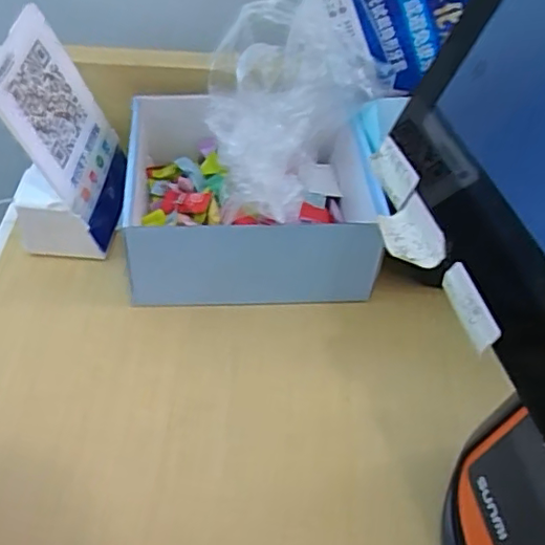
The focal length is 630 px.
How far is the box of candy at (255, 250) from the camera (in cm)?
49.5
